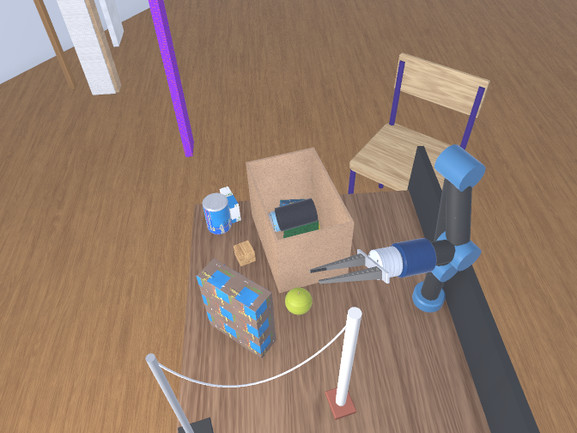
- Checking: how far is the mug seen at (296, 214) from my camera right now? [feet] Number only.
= 4.1
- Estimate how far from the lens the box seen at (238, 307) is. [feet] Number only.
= 3.4
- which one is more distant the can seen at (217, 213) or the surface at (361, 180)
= surface at (361, 180)
